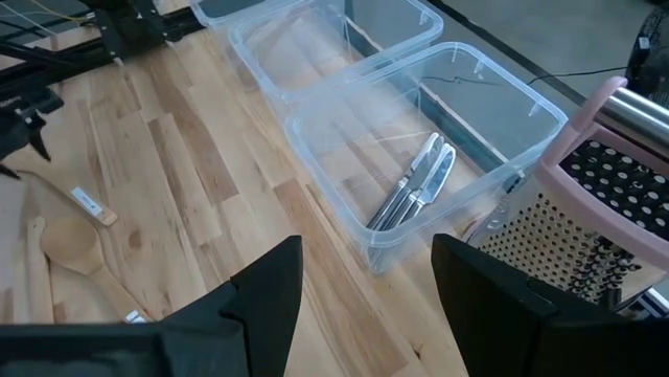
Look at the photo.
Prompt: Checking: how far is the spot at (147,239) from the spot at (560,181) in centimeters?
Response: distance from the spot at (147,239) to the spot at (560,181) is roughly 48.9 centimeters

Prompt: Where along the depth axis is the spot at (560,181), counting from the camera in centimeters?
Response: The spot at (560,181) is at a depth of 23.9 centimeters.

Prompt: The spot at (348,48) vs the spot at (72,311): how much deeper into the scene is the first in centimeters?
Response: The depth offset of the spot at (348,48) relative to the spot at (72,311) is 24.9 centimeters.

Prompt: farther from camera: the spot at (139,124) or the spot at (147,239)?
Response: Depth comparison of the spot at (139,124) and the spot at (147,239): the farther is the spot at (139,124).

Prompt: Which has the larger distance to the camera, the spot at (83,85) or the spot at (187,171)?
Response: Of the spot at (83,85) and the spot at (187,171), the more distant from the viewpoint is the spot at (83,85).

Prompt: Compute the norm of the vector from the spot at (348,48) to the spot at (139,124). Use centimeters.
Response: A straight line from the spot at (348,48) to the spot at (139,124) would be 41.2 centimeters long.

